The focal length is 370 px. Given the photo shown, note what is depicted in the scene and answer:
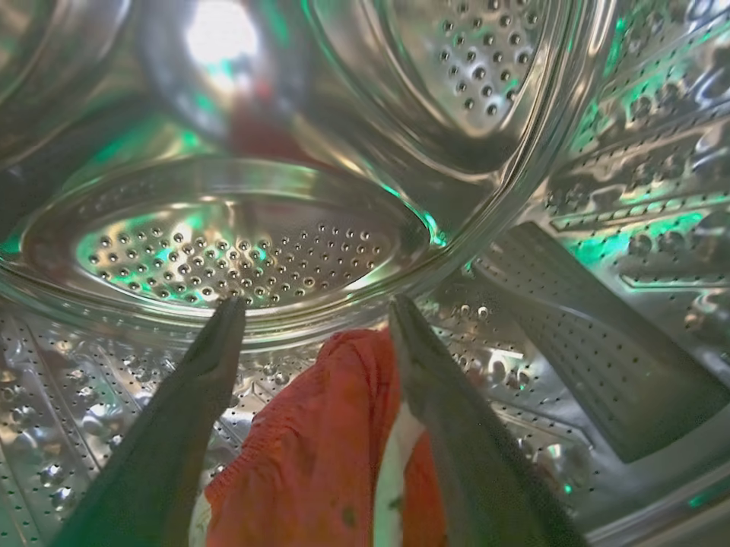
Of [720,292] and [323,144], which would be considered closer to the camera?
[720,292]

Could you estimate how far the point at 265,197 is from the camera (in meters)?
0.301

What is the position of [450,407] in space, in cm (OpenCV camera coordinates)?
(1.6, 2.5, 7.3)

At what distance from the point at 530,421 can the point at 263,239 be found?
0.241 m

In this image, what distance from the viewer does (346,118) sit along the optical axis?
269 millimetres

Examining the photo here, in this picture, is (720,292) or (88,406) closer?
(720,292)

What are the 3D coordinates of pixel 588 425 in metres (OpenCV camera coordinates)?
(0.119, 0.081, 0.211)

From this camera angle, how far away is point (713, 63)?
198 millimetres

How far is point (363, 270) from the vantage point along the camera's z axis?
353 millimetres

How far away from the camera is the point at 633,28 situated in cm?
23.1

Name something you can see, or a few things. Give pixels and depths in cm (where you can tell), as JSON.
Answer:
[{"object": "raised grey paddles", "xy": [604, 357], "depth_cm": 20.3}, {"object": "clothes", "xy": [314, 448]}, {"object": "perforated drum", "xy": [239, 257], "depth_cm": 32.8}]

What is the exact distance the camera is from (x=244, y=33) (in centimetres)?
21.9

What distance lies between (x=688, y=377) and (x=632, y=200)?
108mm

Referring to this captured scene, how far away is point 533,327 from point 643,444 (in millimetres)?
80

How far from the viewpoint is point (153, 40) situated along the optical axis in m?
0.207

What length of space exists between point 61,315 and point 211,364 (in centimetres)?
27.8

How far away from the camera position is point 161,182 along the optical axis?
27.1 cm

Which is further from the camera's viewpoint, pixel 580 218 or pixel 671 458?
pixel 580 218
